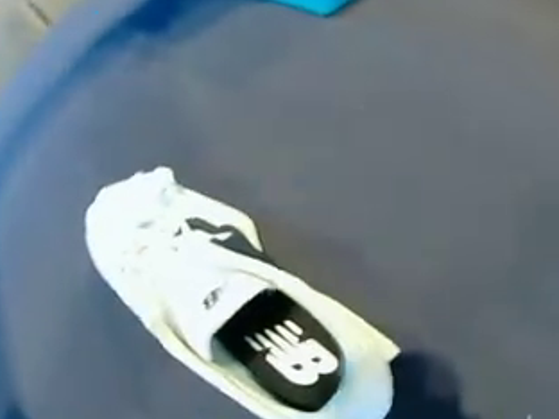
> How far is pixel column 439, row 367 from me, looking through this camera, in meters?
I'd estimate 0.235 meters.
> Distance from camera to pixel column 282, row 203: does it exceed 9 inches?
yes
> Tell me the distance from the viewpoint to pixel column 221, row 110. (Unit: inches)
Somewhere near 14.9 inches.
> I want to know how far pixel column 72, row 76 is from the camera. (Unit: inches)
The camera is 20.1 inches from pixel column 72, row 76.
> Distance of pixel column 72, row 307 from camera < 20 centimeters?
no
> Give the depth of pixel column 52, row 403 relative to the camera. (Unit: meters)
I'd say 0.308 meters.
